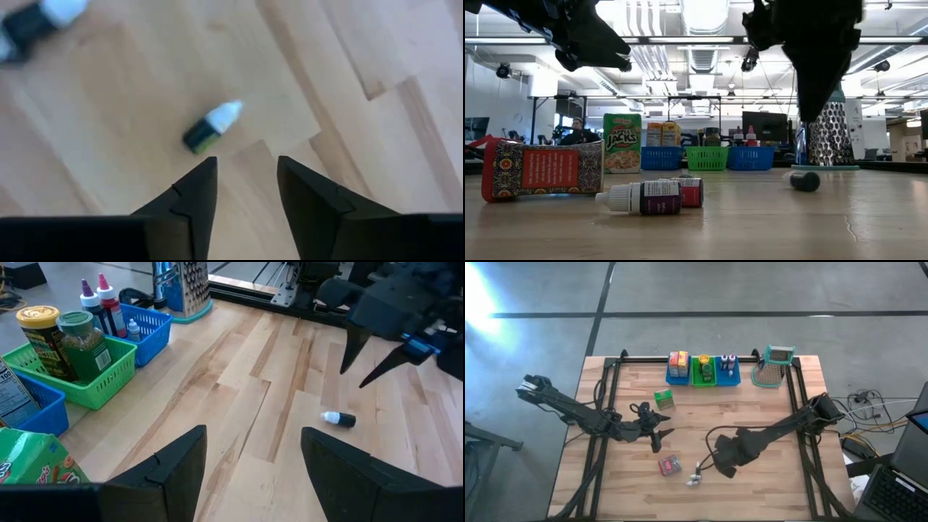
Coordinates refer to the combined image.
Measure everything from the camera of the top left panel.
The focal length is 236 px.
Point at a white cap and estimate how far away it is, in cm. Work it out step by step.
Location: (224, 115)
Opposite edges: (219, 106), (234, 121)
Size in pixels = sqrt((234 - 219)**2 + (121 - 106)**2) = 21 px
True size ~ 1.6 cm
Distance from the camera = focal length * true size / size in pixels = 236 * 1.6 / 21 = 18.0 cm
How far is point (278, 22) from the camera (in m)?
0.169
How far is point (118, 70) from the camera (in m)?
0.164
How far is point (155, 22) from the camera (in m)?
0.161
